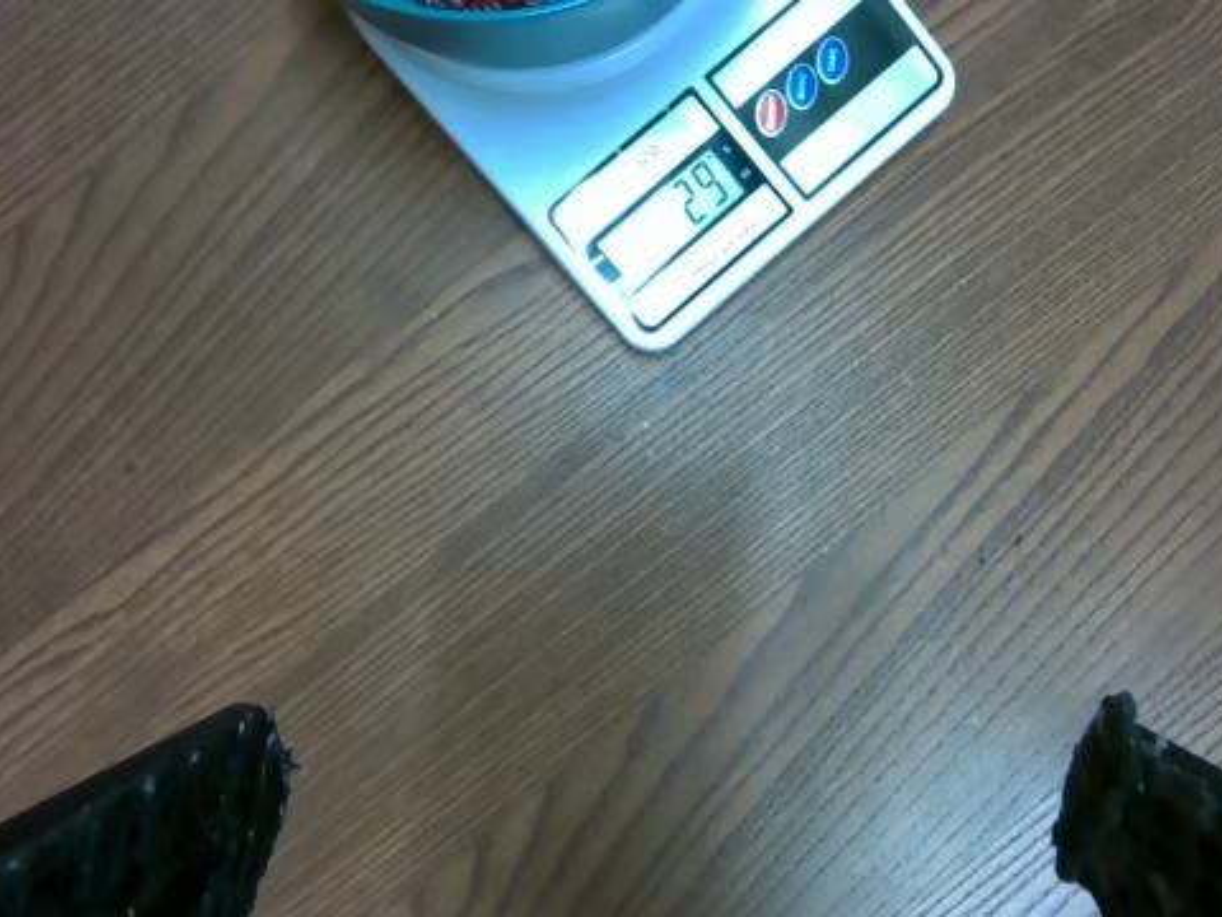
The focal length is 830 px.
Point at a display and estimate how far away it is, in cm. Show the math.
Pixel: (703, 189)
Endpoints: (615, 267), (730, 166)
Size in pixels = sqrt((730 - 615)**2 + (267 - 166)**2) = 153 px
True size ~ 5.3 cm
Distance = focal length * true size / size in pixels = 830 * 5.3 / 153 = 28.8 cm
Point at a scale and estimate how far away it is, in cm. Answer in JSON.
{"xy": [670, 151], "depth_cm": 28.6}
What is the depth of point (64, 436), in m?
0.301
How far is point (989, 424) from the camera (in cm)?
30.7
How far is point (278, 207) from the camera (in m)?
0.304
